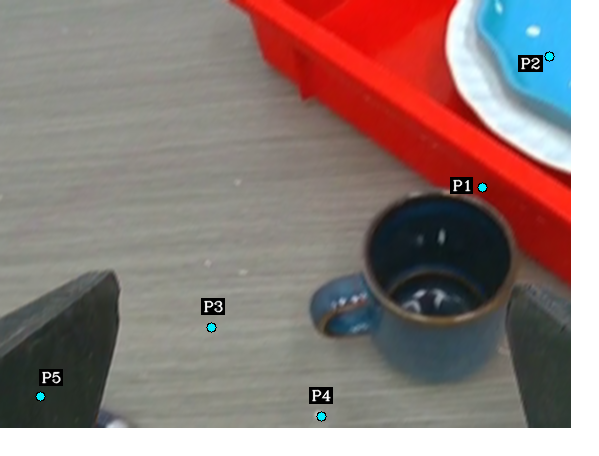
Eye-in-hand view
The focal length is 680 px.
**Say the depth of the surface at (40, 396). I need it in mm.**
113 mm

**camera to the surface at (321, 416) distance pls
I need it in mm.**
322 mm

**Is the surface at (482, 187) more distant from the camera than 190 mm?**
yep

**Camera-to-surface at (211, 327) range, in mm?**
358 mm

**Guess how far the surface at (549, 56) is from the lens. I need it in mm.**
358 mm

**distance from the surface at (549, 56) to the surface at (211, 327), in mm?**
233 mm

